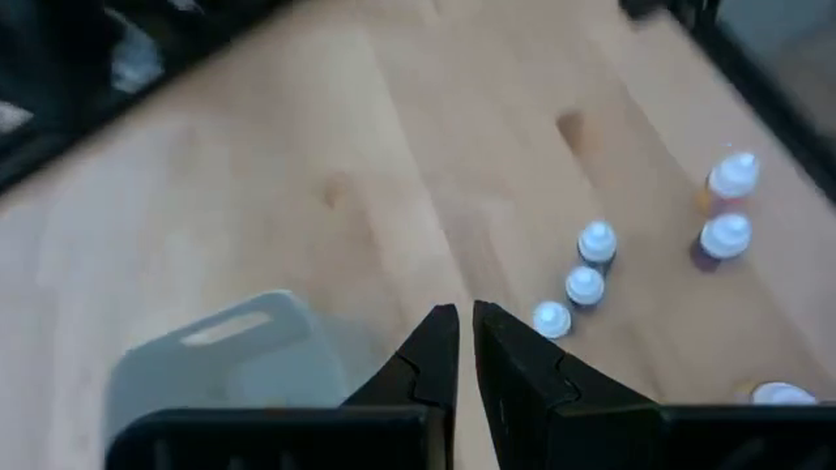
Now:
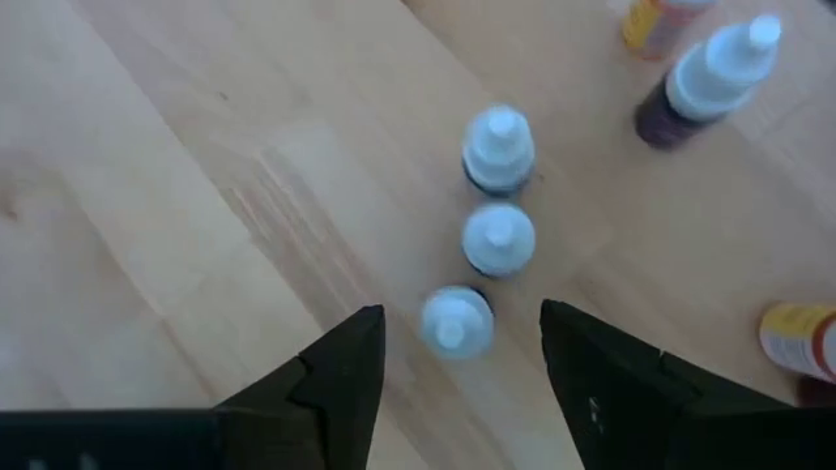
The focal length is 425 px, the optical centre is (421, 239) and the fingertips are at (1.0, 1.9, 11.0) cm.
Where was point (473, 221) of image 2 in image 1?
[574, 273]
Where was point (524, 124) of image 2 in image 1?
[611, 233]
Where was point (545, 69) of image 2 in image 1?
[642, 206]
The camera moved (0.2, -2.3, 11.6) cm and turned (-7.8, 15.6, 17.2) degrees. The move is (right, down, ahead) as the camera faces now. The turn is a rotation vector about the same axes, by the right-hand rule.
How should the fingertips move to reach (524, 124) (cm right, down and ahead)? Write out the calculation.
Match in image 1: (611, 233)
Lens distortion: small
Corrected for the turn = (611, 233) rotated by (7.8, -15.6, -17.2) degrees = (470, 141)
Disparity in x = 470 - 524 = -54 px
Pixels from centre = 470 - 421 = 49 px
Depth = (focal length * move right - pixels from centre * move ahead) / disparity = (425 * 0.2 - 49 * 11.6) / (-54) = (85 - 568.4) / (-54) = -483.4 / (-54) = 9.0 cm
Right of the camera = (x - centre x) * depth / focal length = (524 - 421) * 9.0 / 425 = 2.2 cm
Down from the camera = (y - centre y) * depth / focal length = (124 - 239) * 9.0 / 425 = -2.4 cm
From the fingertips = (right, down, depth) - fingertips = (2.2, -2.4, 9.0) - (1.0, 1.9, 11.0) = (1.2, -4.3, -2.0) cm
Between the fingers? no
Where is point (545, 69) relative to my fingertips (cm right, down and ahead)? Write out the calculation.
Match in image 1: (642, 206)
Lens distortion: small
Corrected for the turn = (642, 206) rotated by (7.8, -15.6, -17.2) degrees = (490, 109)
Disparity in x = 490 - 545 = -55 px
Pixels from centre = 490 - 421 = 69 px
Depth = (focal length * move right - pixels from centre * move ahead) / disparity = (425 * 0.2 - 69 * 11.6) / (-55) = (85 - 800.4) / (-55) = -715.4 / (-55) = 13.0 cm
Right of the camera = (x - centre x) * depth / focal length = (545 - 421) * 13.0 / 425 = 3.8 cm
Down from the camera = (y - centre y) * depth / focal length = (69 - 239) * 13.0 / 425 = -5.2 cm
From the fingertips = (right, down, depth) - fingertips = (3.8, -5.2, 13.0) - (1.0, 1.9, 11.0) = (2.8, -7.1, 2.0) cm
Between the fingers? no
